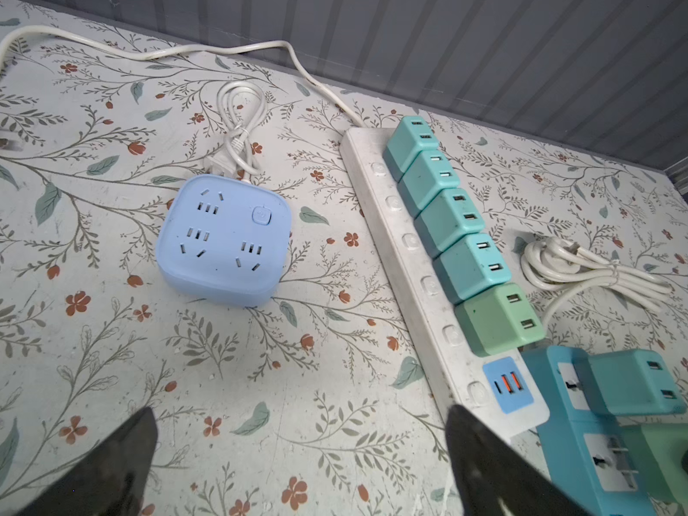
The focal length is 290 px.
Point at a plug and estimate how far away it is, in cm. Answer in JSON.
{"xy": [448, 219], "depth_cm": 24.5}
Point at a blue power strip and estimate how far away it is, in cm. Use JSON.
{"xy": [592, 468], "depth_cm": 21.7}
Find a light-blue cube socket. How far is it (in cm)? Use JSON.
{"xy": [413, 138], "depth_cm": 27.2}
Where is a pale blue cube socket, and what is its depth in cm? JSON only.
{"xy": [629, 387], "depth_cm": 21.5}
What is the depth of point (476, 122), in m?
0.45
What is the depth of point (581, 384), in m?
0.25
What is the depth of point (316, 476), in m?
0.20
